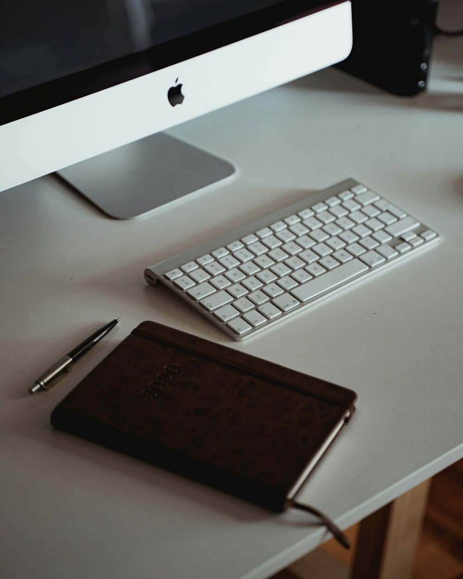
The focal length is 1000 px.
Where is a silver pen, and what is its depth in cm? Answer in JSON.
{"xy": [70, 359], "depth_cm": 88.5}
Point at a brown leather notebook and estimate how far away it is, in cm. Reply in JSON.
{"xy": [208, 414], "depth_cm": 80.6}
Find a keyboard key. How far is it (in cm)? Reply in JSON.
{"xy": [328, 280], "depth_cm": 95.4}
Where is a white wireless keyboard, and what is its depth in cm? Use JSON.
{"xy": [293, 257], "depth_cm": 97.6}
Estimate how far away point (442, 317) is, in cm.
92.5
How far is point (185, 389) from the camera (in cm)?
82.6
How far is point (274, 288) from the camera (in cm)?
94.1
